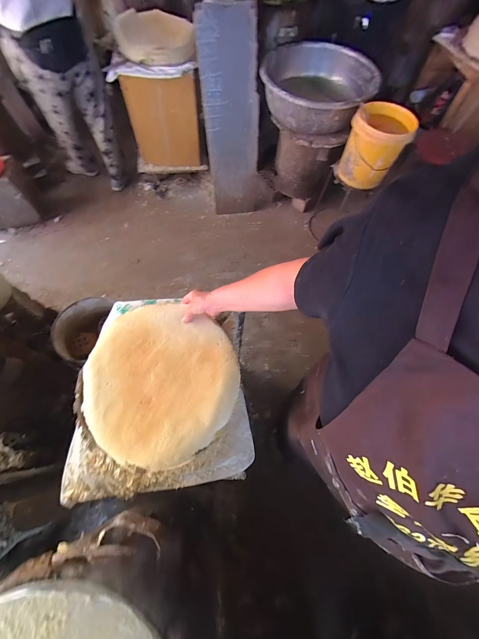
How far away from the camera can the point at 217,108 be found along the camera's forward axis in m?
1.331

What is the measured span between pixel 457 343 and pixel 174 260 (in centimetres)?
156.5

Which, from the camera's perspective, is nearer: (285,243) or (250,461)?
(250,461)

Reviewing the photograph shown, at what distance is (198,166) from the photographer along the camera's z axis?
5.564 ft

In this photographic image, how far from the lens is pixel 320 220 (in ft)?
5.653

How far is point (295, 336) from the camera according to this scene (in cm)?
142.1

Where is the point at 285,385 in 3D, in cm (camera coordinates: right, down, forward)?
(22.8, 32.5, 128.9)

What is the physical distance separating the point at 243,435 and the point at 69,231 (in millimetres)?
1738

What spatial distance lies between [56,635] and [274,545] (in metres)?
0.992

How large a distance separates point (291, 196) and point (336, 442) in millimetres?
1730

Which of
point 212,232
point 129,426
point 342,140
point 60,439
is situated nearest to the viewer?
point 129,426

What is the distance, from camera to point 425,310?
0.639 ft

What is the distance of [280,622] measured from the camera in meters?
0.942

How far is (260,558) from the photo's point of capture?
1.023 meters

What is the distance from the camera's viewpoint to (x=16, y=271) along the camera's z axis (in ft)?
4.923

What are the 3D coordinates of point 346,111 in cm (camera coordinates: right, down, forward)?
(49.3, -95.3, 119.2)

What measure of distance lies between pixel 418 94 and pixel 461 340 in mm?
2287

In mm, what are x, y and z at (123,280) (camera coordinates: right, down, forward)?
(-683, -231, 1537)

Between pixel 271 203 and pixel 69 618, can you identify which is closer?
pixel 69 618

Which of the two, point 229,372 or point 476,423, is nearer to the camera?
point 476,423

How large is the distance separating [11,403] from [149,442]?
2.683 feet

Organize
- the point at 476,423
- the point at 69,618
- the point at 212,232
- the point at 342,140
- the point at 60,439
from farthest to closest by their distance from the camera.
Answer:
1. the point at 212,232
2. the point at 342,140
3. the point at 60,439
4. the point at 69,618
5. the point at 476,423

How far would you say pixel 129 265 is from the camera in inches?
62.63
